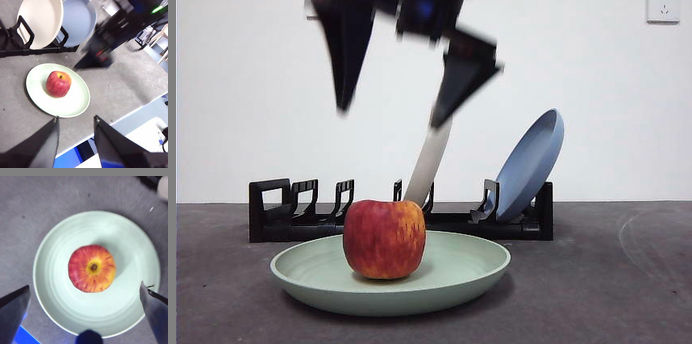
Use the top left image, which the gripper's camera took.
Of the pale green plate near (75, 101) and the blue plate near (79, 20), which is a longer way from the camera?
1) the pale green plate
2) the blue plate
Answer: 2) the blue plate
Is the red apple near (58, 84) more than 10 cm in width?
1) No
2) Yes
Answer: 1) No
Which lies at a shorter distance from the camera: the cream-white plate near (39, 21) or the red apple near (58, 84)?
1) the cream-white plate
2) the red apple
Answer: 2) the red apple
